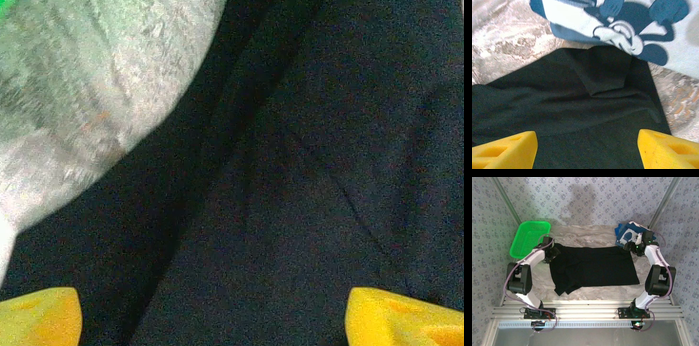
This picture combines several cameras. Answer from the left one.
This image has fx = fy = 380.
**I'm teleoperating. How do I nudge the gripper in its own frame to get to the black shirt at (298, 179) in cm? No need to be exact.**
right: 4 centimeters, up: 0 centimeters, forward: 7 centimeters

